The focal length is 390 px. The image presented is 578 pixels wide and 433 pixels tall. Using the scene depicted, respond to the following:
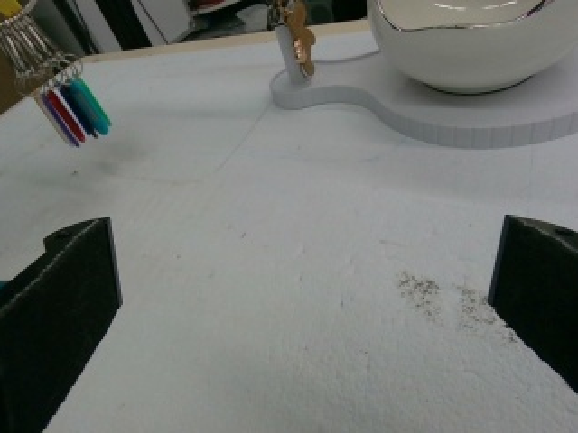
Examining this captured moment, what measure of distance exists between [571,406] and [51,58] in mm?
345

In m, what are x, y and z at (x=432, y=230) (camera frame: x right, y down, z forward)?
(0.075, 0.007, 0.212)

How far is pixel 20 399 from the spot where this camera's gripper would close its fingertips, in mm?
73

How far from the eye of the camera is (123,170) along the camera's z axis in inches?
13.55

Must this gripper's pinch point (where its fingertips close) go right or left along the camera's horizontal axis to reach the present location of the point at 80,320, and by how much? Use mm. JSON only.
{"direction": "left", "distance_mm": 42}

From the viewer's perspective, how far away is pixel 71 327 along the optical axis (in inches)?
2.78

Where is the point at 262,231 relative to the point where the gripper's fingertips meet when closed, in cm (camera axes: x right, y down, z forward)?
(-1.7, 0.3, 13.1)

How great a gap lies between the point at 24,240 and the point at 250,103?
0.747ft

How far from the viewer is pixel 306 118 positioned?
32.1 centimetres

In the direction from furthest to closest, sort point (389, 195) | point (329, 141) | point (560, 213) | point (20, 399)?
point (329, 141) → point (389, 195) → point (560, 213) → point (20, 399)

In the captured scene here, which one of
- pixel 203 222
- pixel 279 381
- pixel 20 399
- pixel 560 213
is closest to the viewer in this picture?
pixel 20 399

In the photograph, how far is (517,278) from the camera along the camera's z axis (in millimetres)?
89

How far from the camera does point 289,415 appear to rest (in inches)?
6.43

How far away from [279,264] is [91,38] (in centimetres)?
157.9

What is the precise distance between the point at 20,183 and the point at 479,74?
0.416 metres

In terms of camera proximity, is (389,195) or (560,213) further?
(389,195)

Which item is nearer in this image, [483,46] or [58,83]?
[483,46]

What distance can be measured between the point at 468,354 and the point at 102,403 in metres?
0.171

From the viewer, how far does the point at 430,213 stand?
0.220 metres

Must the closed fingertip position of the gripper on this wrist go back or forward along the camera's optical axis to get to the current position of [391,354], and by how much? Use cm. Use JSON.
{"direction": "forward", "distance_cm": 5.9}

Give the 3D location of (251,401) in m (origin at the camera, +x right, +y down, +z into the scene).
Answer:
(-0.016, 0.081, 0.171)

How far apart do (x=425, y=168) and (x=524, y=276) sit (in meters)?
0.167

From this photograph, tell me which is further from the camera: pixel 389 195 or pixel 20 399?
pixel 389 195

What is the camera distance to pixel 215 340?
0.649 ft

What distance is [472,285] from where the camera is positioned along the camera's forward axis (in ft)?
0.605

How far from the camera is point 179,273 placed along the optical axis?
0.777 feet

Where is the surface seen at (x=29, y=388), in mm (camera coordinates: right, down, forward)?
(-41, 27, 59)
